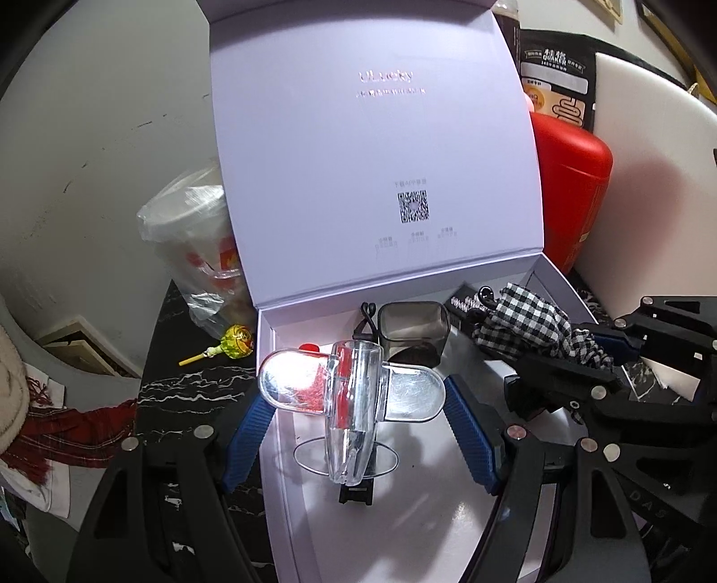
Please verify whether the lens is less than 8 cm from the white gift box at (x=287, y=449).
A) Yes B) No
B) No

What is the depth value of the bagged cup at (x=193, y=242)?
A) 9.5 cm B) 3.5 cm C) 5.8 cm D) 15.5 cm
D) 15.5 cm

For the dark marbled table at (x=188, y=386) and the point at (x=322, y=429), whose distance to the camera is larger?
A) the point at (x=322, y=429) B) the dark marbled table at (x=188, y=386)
B) the dark marbled table at (x=188, y=386)

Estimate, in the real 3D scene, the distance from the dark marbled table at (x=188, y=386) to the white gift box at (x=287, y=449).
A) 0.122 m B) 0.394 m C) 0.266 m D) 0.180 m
A) 0.122 m

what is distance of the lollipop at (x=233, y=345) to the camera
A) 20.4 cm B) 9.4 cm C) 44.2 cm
A) 20.4 cm

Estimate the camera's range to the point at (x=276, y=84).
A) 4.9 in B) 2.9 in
A) 4.9 in

